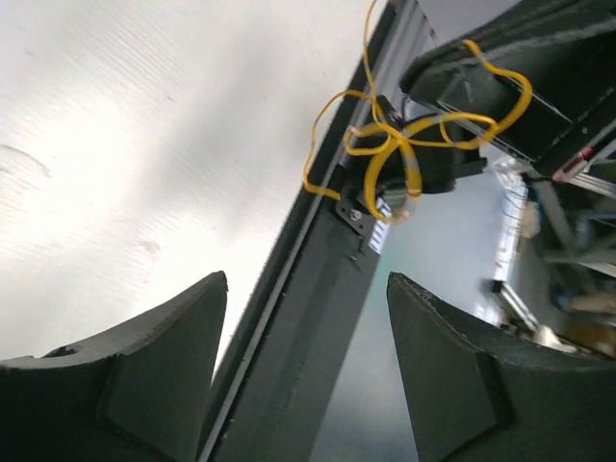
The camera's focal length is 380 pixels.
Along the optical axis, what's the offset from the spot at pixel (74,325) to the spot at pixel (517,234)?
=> 62.2 cm.
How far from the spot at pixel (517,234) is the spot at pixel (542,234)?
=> 354.5 cm.
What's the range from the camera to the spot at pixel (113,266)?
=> 30.3 cm.
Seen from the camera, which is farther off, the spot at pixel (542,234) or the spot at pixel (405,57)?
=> The spot at pixel (542,234).
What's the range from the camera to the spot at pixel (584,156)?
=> 17.5 cm.
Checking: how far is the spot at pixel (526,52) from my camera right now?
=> 14.4 cm.
